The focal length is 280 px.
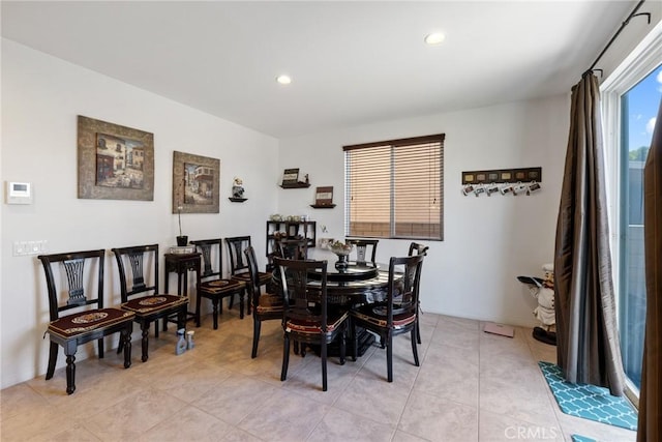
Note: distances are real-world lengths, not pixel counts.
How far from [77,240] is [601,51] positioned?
493 centimetres

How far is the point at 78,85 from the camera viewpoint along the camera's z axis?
8.71ft

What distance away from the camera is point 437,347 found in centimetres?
296

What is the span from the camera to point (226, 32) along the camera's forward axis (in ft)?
7.06

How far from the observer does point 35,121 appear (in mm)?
2408

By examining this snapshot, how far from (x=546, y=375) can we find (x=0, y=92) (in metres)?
5.03

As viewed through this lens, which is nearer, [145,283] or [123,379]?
[123,379]

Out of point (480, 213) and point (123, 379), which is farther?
point (480, 213)

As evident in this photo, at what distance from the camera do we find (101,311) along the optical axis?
2551 mm

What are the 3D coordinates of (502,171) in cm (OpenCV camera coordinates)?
(215, -62, 354)

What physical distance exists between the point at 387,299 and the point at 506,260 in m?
2.10

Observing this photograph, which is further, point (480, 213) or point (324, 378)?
point (480, 213)

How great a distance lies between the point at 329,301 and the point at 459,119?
2.99 m

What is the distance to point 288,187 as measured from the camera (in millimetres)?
5082

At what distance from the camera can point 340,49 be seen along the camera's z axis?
236 cm

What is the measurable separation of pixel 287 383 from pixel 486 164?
11.2 feet

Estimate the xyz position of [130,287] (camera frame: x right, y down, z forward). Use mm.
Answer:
(-2175, 719, 3064)

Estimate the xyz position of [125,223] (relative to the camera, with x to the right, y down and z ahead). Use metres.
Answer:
(-2.23, 0.02, 3.06)

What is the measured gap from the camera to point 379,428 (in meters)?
1.84

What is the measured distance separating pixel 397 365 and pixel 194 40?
129 inches

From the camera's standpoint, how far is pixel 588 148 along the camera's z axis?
2.23m
